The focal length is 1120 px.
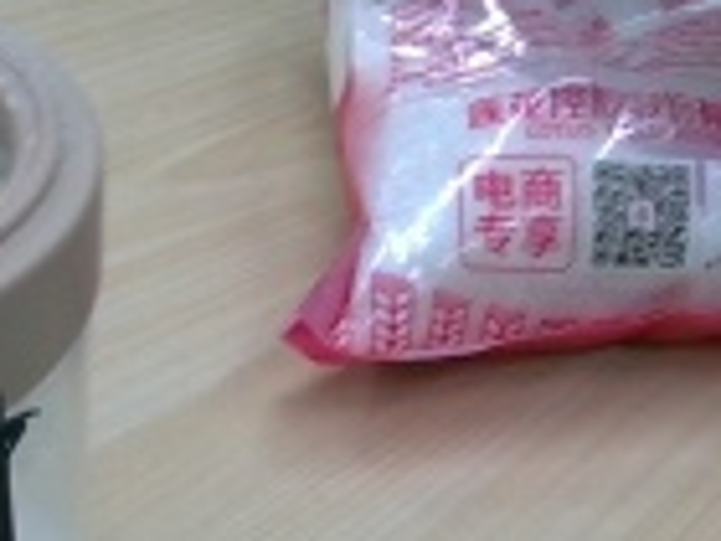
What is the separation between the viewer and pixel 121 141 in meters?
0.32

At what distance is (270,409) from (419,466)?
0.03m

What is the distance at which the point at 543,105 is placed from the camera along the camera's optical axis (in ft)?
0.83

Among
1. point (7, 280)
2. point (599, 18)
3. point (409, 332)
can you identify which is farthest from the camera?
point (599, 18)

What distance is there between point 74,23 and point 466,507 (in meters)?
0.23

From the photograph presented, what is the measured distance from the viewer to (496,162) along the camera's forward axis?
0.797 ft

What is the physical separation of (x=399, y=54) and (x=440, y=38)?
11 millimetres

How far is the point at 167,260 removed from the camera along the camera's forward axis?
0.27 m

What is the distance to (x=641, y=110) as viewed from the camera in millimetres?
257

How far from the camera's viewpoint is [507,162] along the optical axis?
243 mm

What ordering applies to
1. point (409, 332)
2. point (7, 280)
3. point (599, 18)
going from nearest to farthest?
1. point (7, 280)
2. point (409, 332)
3. point (599, 18)

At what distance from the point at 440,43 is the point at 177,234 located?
80mm

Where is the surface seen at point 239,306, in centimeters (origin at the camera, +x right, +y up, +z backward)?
(-2.9, -0.9, -26.4)

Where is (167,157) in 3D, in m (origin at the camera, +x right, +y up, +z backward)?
(-0.055, 0.031, -0.314)

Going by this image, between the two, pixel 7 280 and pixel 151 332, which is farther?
pixel 151 332

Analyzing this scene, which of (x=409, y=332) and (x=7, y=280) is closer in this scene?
(x=7, y=280)

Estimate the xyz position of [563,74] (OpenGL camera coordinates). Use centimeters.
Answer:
(4.6, 4.4, -26.4)

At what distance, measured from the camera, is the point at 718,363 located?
284mm

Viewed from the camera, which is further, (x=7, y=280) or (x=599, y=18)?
(x=599, y=18)

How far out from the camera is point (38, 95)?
0.13 meters

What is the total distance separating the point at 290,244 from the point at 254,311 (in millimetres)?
32

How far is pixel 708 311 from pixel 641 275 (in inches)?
0.87

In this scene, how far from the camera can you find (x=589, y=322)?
241 mm
